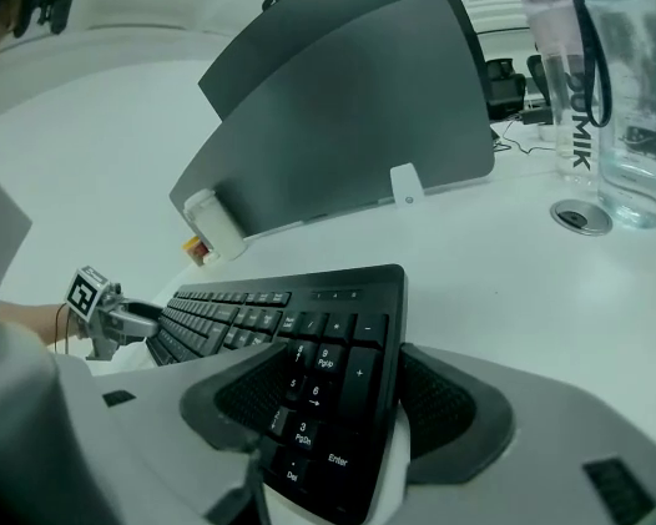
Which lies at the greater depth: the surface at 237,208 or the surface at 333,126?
the surface at 237,208
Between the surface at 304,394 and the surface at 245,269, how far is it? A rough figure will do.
31 cm
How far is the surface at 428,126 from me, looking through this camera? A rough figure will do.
18 cm
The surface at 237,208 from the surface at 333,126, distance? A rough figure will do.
31 cm
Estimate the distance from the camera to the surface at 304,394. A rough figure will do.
10 cm
